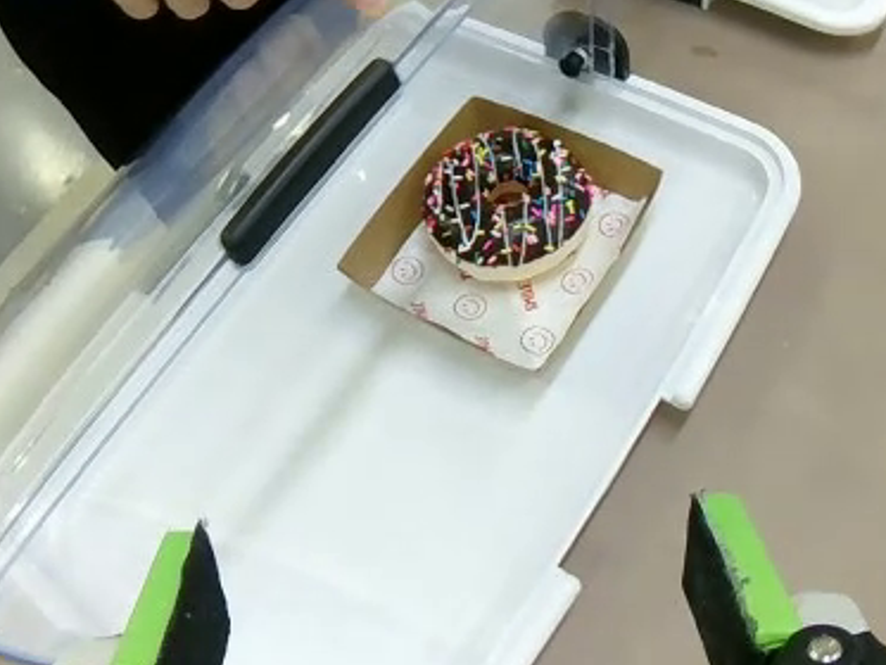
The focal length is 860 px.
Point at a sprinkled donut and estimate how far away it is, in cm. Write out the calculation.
Pixel: (509, 195)
Opposite edges: (445, 255), (568, 155)
Size in pixels = sqrt((568 - 445)**2 + (255 - 155)**2) = 159 px
Actual size ~ 9.0 cm
Distance from the camera = focal length * actual size / size in pixels = 860 * 9.0 / 159 = 48.7 cm
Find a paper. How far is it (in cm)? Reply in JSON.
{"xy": [514, 321], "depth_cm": 46.2}
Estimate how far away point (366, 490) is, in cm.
43.3
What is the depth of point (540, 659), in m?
0.379
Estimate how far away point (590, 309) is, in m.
0.462
